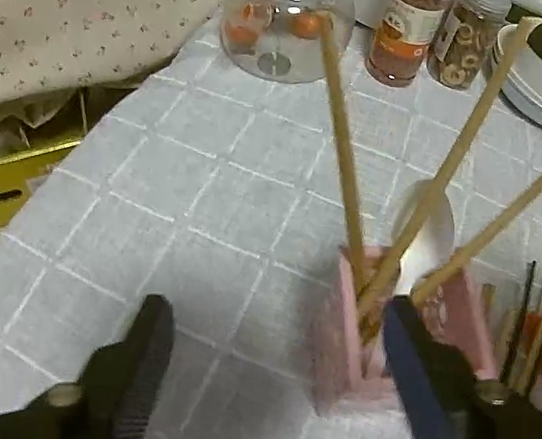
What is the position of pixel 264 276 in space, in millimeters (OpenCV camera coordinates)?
(-5, 41, 325)

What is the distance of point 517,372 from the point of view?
300 mm

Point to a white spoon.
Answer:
(426, 237)

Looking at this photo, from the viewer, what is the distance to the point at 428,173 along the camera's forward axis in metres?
0.402

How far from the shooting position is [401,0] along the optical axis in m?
0.385

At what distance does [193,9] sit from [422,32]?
33.7 centimetres

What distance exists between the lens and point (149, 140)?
378 millimetres

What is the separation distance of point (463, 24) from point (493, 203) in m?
0.195

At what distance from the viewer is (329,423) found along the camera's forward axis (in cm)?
27.4

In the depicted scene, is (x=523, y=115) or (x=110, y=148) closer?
(x=110, y=148)

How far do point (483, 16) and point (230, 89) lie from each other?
0.277 m

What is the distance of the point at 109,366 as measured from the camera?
3.33 inches

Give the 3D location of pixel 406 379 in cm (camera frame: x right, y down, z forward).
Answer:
(3.0, 3.6, 9.4)

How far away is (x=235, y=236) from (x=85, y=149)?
15.2 centimetres

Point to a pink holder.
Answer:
(369, 340)

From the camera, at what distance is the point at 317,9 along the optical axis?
0.399 meters

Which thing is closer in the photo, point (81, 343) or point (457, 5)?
point (81, 343)

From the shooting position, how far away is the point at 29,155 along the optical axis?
51.0 centimetres

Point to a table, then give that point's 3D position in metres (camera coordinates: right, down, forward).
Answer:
[179, 200], at (-0.071, -0.014, 0.349)

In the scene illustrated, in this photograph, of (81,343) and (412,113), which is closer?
(81,343)
